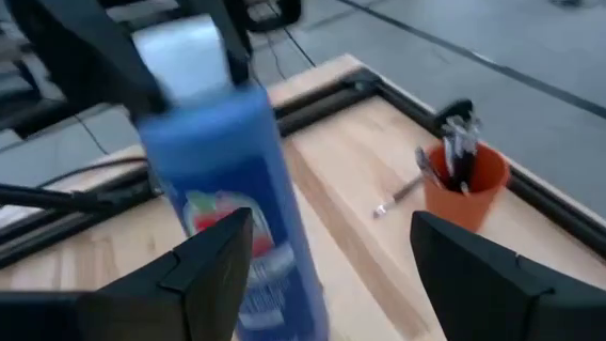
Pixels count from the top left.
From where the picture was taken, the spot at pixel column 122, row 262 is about forty-eight centimetres away.
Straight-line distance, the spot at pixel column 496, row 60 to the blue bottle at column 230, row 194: two hundred forty-six centimetres.
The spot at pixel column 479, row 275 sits seven centimetres from the camera.
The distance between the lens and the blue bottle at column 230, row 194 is thirteen centimetres.
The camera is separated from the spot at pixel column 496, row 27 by two hundred forty-two centimetres.
